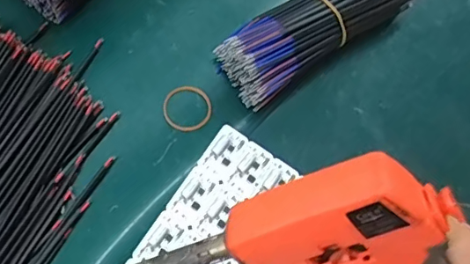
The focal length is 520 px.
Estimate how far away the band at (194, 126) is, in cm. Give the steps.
Opposite edges: (162, 109), (212, 109)
True size ~ 3.5 cm
Size in pixels = 212 - 162 = 50 px
Depth = focal length * true size / size in pixels = 520 * 3.5 / 50 = 36.4 cm
